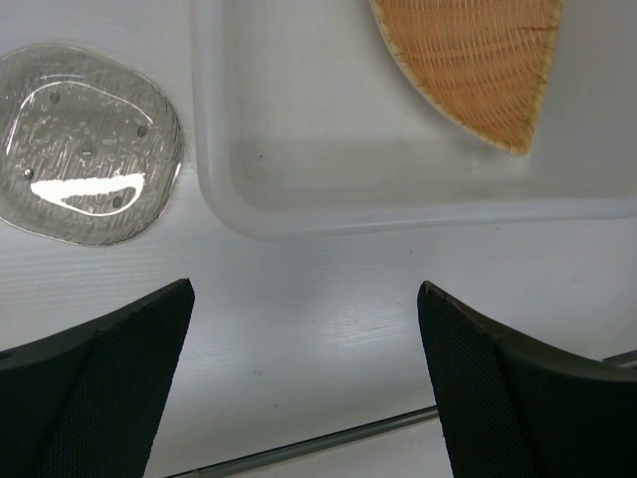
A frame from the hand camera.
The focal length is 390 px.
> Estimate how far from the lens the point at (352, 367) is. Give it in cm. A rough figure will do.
41 cm
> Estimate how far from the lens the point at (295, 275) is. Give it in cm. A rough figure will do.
38 cm
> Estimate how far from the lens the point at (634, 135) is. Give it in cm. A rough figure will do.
35 cm
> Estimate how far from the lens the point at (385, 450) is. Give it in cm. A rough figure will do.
43 cm
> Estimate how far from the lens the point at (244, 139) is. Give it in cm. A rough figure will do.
35 cm
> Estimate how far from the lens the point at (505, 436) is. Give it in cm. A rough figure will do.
8 cm
